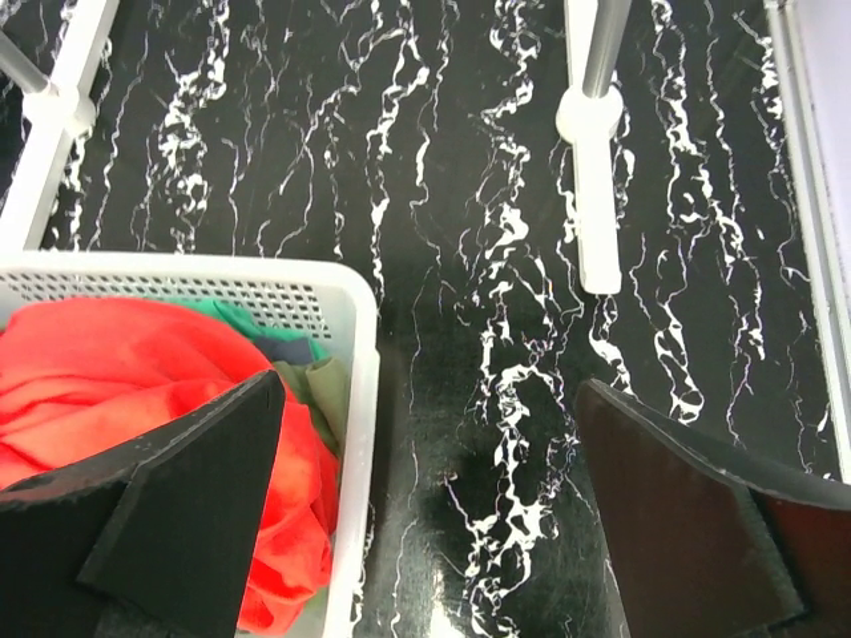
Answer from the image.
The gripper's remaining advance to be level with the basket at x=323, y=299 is 18.0 centimeters.
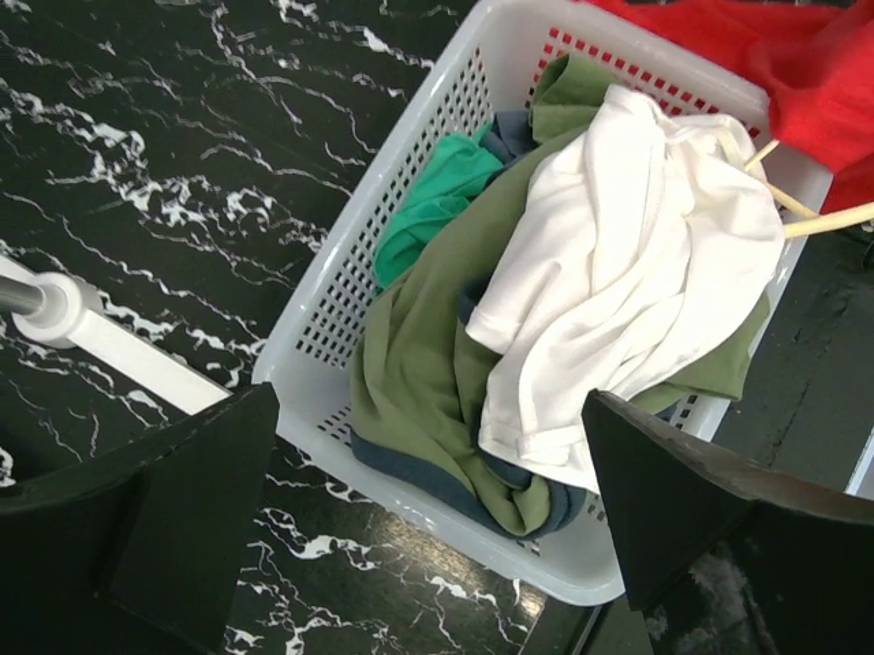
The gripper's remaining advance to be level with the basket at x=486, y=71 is 32.6 centimeters.
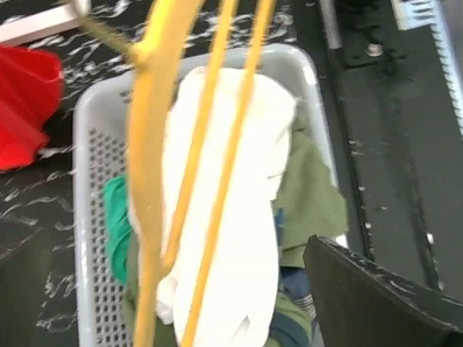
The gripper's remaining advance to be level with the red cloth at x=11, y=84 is 33.0 centimeters.
